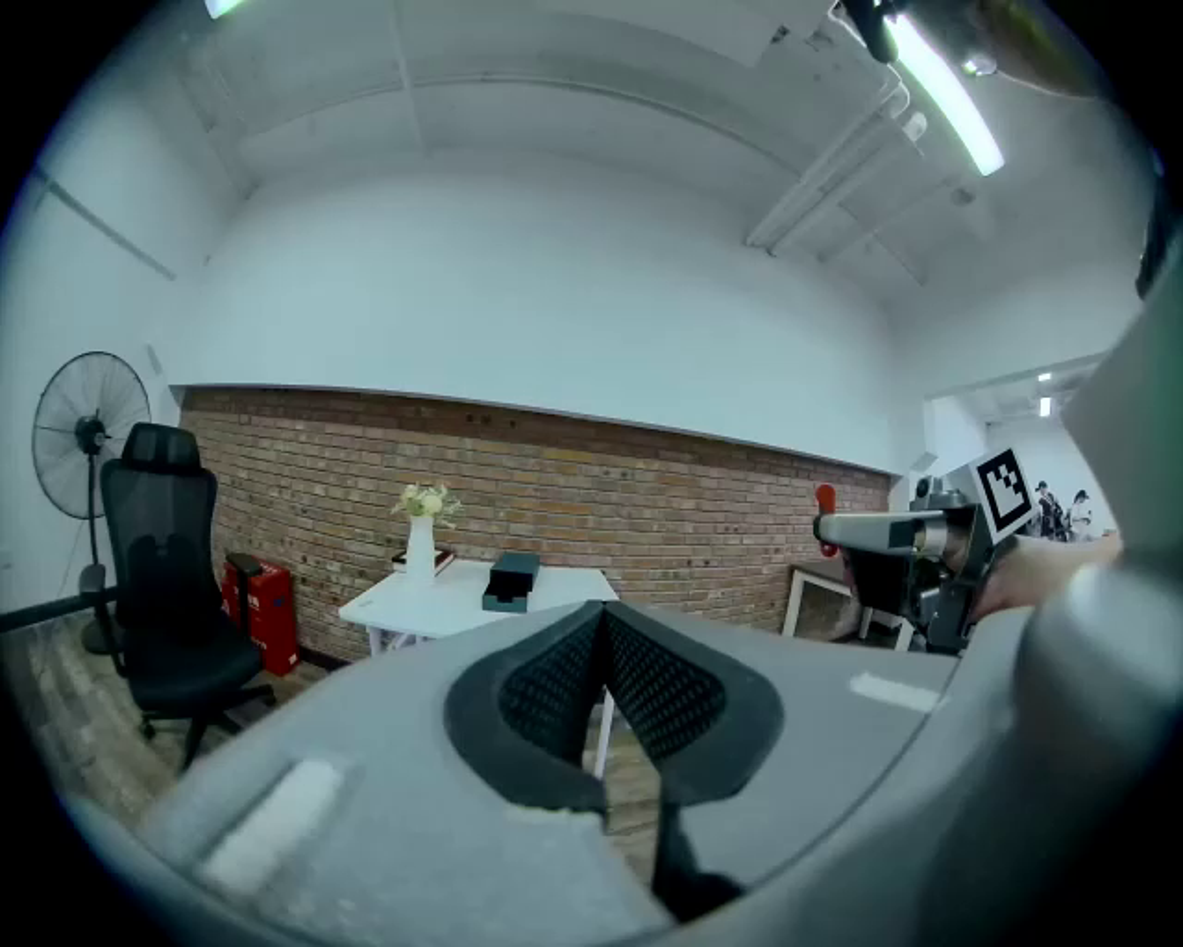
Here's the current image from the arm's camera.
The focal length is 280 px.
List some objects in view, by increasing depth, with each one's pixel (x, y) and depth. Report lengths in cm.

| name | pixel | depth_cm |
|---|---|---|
| white vase | [420, 546] | 77.3 |
| black box | [512, 576] | 89.5 |

